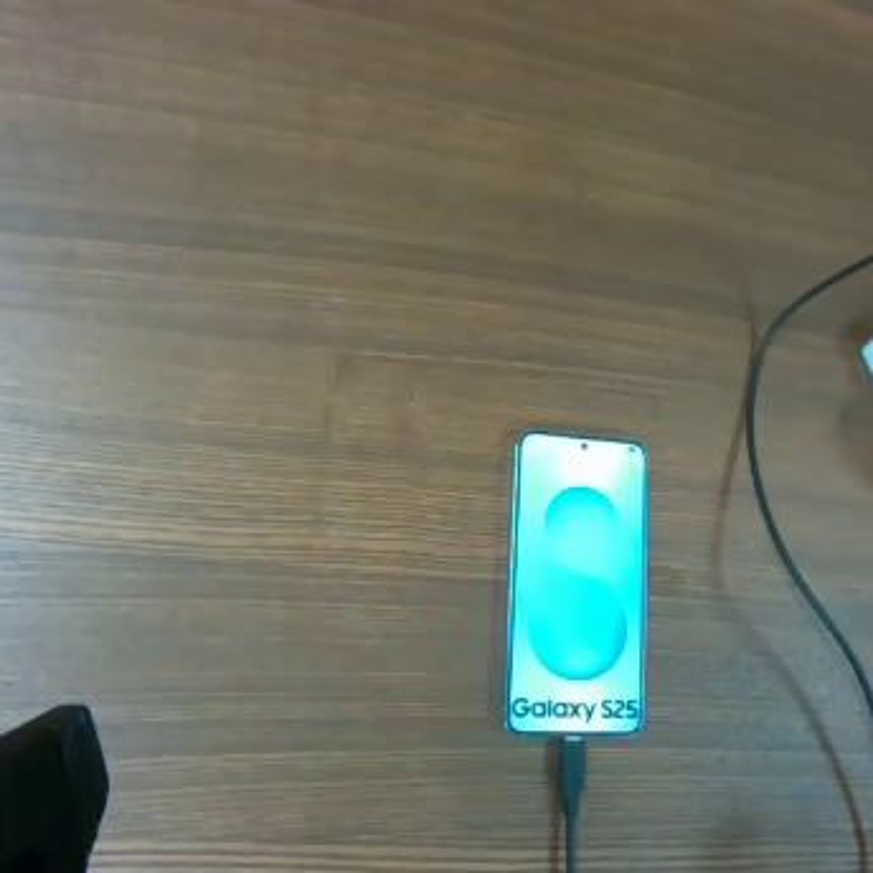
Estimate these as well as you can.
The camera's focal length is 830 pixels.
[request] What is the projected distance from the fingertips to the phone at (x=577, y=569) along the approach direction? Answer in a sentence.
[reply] The remaining forward travel before the fingers are even with the phone at (x=577, y=569) is 0.272 m.
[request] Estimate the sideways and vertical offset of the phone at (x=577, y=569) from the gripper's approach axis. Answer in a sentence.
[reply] The in-plane displacement from the gripper axis to the phone at (x=577, y=569) amounts to 0.034 m right and 0.157 m down.
